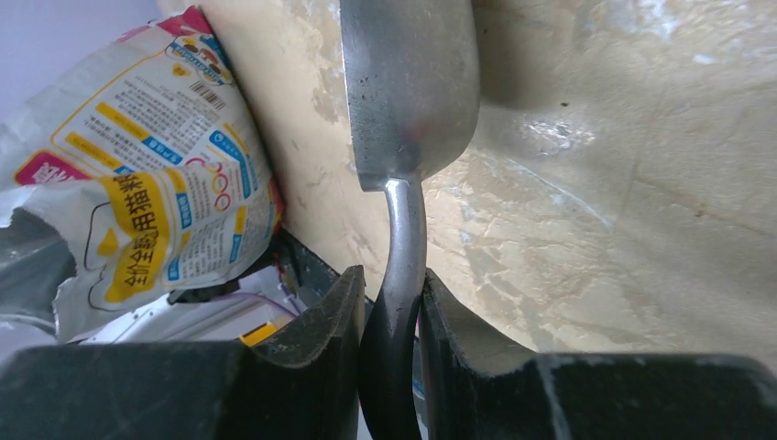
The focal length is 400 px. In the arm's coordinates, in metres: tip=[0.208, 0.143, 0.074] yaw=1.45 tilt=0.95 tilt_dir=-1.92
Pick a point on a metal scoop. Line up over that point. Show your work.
Metal scoop: at (409, 37)
Going straight down, the gripper lands at: (515, 228)
Offset right in the picture ≈ -0.007 m
Offset up in the picture ≈ 0.087 m
Picture right, in the arm's axes = (cos(yaw), sin(yaw)) = (cos(1.45), sin(1.45)) = (0.121, 0.993)
Picture up, in the arm's axes = (-sin(yaw), cos(yaw)) = (-0.993, 0.121)
Move = offset right * picture right + offset up * picture up = -0.007 * (0.121, 0.993) + 0.087 * (-0.993, 0.121) = (-0.087, 0.004) m
New position = tip + move = (0.208, 0.143) + (-0.087, 0.004) = (0.121, 0.147) m
Length of the move = sqrt((-0.087)^2 + 0.004^2) = 0.087 m
Lined up before the move (within 0.02 m)? 0.087 >= 0.02, so no
